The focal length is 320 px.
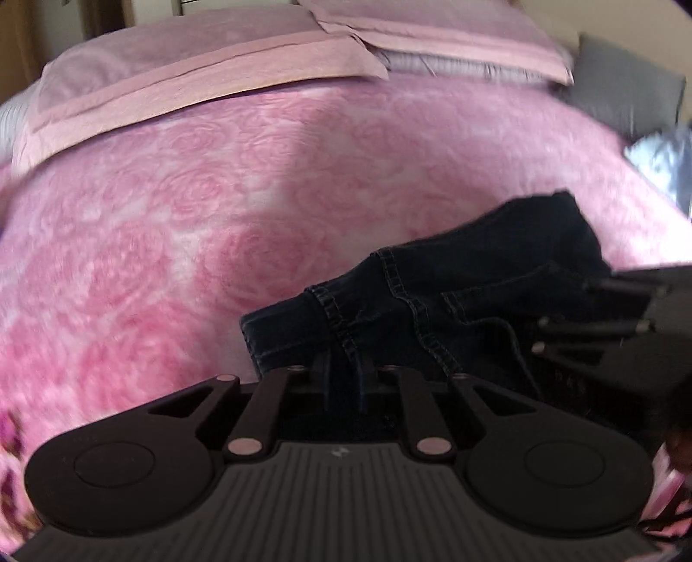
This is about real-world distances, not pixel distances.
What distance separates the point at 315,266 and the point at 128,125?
51.4 centimetres

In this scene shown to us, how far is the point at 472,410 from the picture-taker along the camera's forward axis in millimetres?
73

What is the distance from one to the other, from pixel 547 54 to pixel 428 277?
0.902 meters

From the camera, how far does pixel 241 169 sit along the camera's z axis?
35.5cm

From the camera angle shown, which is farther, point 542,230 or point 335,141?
point 335,141

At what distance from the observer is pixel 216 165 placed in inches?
14.17

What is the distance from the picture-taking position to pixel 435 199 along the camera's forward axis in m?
0.328

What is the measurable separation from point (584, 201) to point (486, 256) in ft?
0.950

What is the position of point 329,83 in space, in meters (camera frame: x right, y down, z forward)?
(-0.020, -0.377, 0.545)

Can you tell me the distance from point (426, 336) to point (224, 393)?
0.127 metres

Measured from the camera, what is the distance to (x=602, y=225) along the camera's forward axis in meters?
0.314

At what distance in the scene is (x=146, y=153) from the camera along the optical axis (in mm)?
394

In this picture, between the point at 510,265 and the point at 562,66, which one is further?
the point at 562,66

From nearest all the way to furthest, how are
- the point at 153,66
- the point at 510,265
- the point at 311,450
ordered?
the point at 311,450 → the point at 510,265 → the point at 153,66

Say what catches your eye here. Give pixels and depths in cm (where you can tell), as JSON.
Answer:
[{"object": "pink rose-patterned plush blanket", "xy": [172, 225], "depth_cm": 28.7}, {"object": "grey cushion", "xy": [626, 100]}]

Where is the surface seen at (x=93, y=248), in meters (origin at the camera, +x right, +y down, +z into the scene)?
(-0.259, -0.031, 0.265)

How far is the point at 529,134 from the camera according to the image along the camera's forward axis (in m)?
0.483

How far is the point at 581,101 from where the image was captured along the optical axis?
64.0cm
